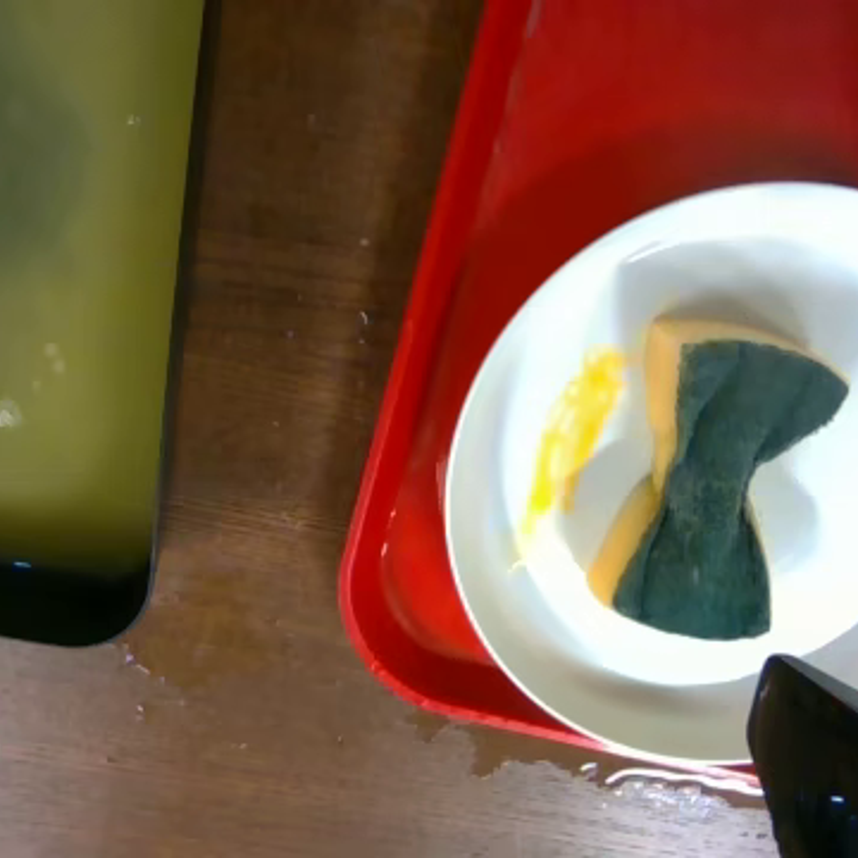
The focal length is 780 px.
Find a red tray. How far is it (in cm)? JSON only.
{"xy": [642, 103], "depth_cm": 23.1}
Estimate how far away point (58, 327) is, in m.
0.247
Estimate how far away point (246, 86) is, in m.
0.234
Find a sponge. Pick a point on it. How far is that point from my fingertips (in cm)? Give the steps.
Where the fingertips would meet: at (369, 704), depth ≈ 9.5 cm
Sponge: at (742, 394), depth ≈ 21.7 cm
Forward = object depth - fingertip depth = 21.7 - 9.5 = 12.2 cm
Right of the fingertips ≈ 10.4 cm
Down from the fingertips ≈ -4.4 cm
Straight-line distance = √(forward² + right² + down²) = √(12.2² + 10.4² + (-4.4)²) = 16.6 cm
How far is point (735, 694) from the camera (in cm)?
27.4
